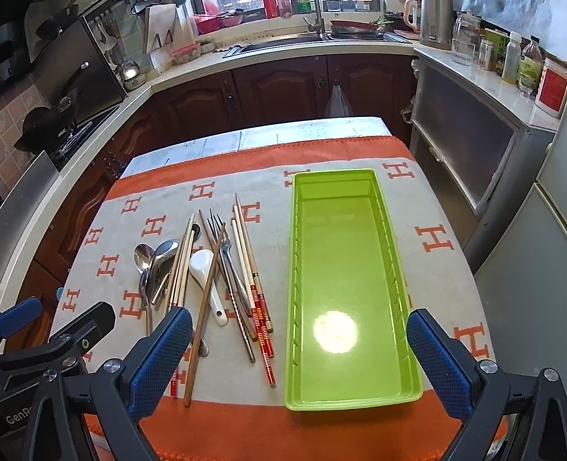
(1) Tell me the distance from the viewpoint to the green tray at pixel (410, 389). I need it in cm. Round it. Number only.
Solution: 18
(2) Determine whether pixel (142, 355) is positioned farther from the camera than pixel (347, 289). Reply YES or NO.
Solution: NO
(3) Guess how far pixel (391, 254) is from the lens. I need it in cm. Round it. Number only.
Solution: 27
(4) Would pixel (262, 137) be farther from the viewpoint than pixel (175, 205)? Reply YES or NO.
Solution: YES
(5) Which is the more faraway one, pixel (272, 132) or pixel (253, 187)?
Solution: pixel (272, 132)
